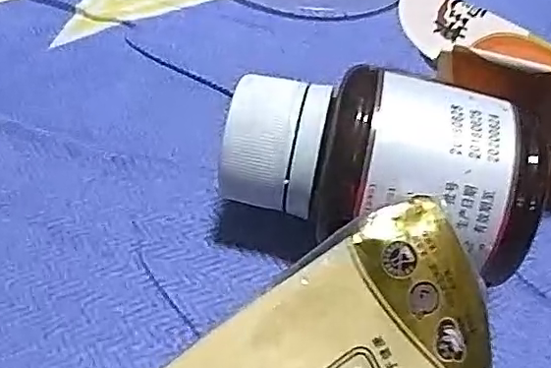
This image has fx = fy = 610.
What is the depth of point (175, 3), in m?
0.20
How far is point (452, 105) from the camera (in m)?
0.12
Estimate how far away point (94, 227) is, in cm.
14.8
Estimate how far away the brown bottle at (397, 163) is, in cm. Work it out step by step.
Actual size: about 6.7 cm
Endpoints: (228, 116), (543, 204)
Size in the image = sqrt((543 - 228)^2 + (204 - 116)^2) = 327 px
Distance = focal length * actual size / size in the image = 610 * 6.7 / 327 = 12.5 cm
